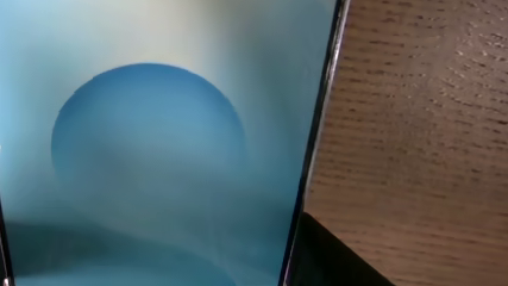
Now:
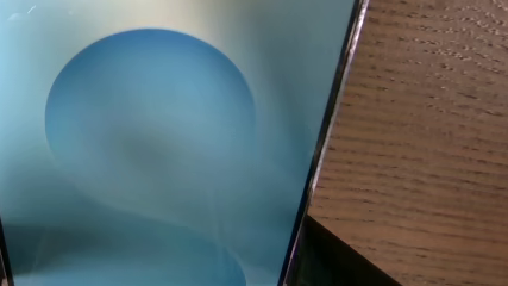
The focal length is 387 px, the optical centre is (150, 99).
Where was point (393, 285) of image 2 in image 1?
on the gripper
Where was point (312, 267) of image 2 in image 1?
on the gripper
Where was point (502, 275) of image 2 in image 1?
out of view
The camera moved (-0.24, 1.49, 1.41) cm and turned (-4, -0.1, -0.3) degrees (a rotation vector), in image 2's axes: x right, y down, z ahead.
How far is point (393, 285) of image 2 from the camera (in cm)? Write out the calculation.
In image 1: it moves with the camera, so can't triangulate
Depth by eye ≈ 6.2 cm
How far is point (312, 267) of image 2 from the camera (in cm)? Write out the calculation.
In image 1: it moves with the camera, so can't triangulate
Depth by eye ≈ 8.0 cm
